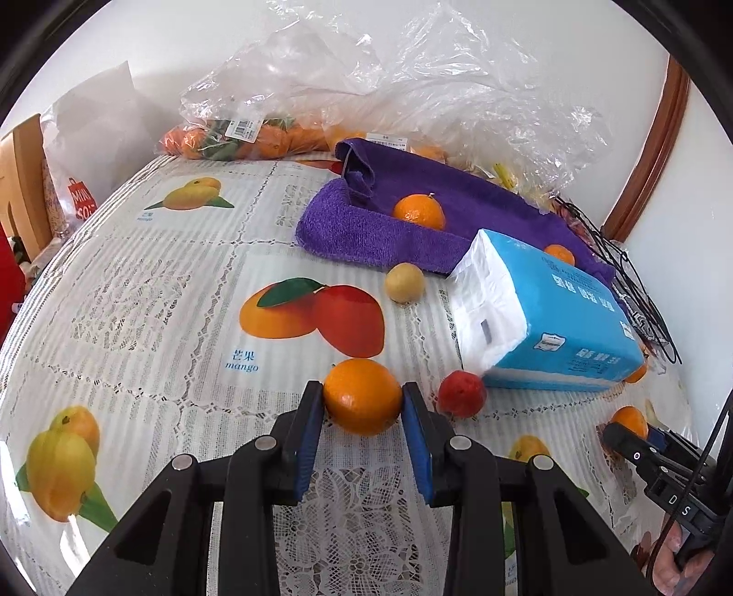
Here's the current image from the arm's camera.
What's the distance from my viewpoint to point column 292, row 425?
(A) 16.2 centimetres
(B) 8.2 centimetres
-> B
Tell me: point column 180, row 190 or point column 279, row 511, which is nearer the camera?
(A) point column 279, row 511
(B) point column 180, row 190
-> A
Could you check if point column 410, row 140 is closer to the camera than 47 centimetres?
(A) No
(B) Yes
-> B
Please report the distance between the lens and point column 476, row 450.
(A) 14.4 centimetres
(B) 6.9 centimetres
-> B
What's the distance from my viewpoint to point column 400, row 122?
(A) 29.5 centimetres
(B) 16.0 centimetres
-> A
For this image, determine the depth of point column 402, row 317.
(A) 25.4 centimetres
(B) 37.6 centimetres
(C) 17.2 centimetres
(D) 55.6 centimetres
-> C
